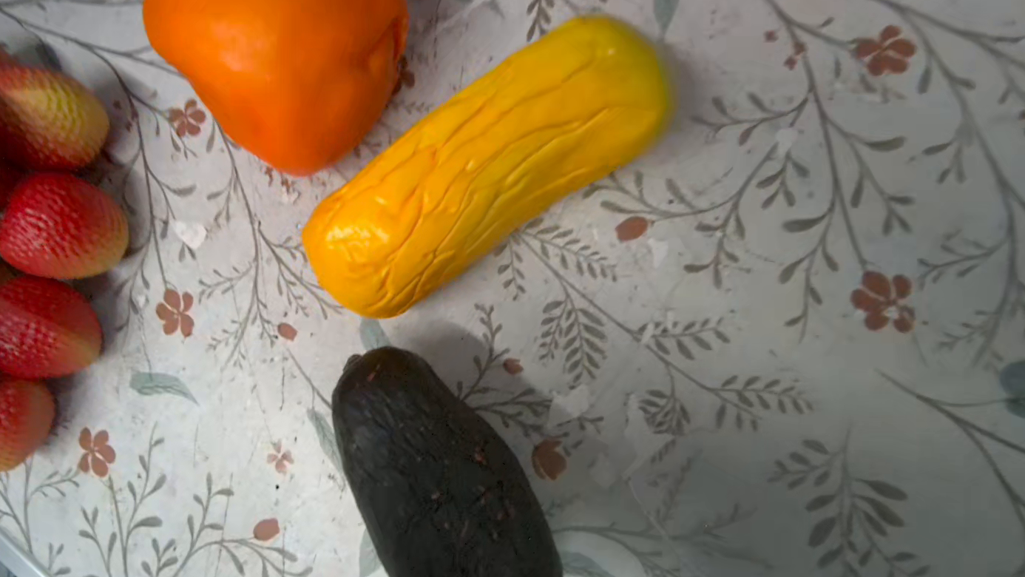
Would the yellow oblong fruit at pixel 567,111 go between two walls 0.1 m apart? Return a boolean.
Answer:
true
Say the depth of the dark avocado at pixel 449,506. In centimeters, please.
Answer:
Somewhere near 13 cm.
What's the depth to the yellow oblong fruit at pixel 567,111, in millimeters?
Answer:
Roughly 137 mm.
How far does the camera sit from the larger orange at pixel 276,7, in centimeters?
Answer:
It's about 13 cm away.
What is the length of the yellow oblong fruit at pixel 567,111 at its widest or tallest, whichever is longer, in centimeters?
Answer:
It comes to about 11 cm.
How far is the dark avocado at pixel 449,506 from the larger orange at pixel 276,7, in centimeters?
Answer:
Best guess: 13 cm.
